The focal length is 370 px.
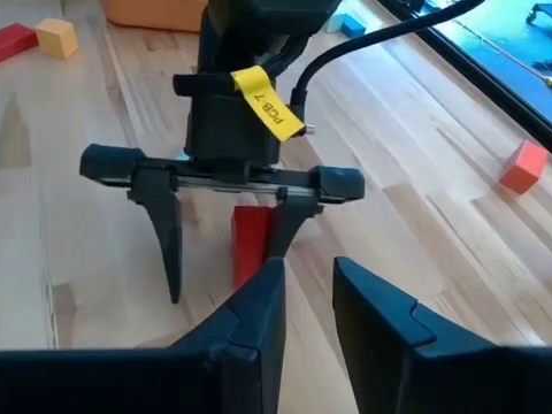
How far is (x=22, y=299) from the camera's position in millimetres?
261

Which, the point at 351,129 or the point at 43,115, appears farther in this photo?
the point at 351,129

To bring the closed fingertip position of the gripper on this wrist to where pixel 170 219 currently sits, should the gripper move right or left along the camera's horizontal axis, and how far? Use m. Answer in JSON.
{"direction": "left", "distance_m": 0.080}

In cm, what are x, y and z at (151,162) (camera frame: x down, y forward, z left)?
(-2.9, 24.7, 8.2)

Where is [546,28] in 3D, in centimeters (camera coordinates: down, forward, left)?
(-150.4, 309.7, -227.6)

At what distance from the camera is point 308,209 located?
0.849 ft

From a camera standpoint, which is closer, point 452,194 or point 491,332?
point 491,332

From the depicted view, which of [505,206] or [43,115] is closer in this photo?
[43,115]

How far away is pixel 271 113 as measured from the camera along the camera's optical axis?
209 mm

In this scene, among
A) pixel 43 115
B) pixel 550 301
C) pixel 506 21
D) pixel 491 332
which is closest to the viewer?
pixel 491 332

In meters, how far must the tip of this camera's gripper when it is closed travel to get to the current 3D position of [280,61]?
0.16

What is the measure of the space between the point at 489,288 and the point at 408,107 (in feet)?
0.86

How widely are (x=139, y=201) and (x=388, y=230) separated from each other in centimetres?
22.9

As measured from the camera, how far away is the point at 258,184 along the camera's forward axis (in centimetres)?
26.8

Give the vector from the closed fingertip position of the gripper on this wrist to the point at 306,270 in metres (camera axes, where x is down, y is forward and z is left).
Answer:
(0.035, 0.206, -0.014)

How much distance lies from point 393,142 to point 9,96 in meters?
0.42

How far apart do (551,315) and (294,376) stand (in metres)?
0.24

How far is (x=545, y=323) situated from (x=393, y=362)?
346 millimetres

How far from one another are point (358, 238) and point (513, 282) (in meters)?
0.15

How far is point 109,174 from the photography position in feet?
0.77

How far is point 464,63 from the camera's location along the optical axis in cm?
57.9

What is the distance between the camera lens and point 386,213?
37.1cm

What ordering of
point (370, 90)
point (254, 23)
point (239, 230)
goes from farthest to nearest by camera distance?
1. point (370, 90)
2. point (239, 230)
3. point (254, 23)

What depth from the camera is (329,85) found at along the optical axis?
0.50 metres

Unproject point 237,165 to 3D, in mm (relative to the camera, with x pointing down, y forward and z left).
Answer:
(-28, 254, 26)

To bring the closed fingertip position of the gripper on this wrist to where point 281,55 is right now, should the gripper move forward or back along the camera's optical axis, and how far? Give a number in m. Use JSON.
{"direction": "forward", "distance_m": 0.115}

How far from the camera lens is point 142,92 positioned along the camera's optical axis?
1.383ft
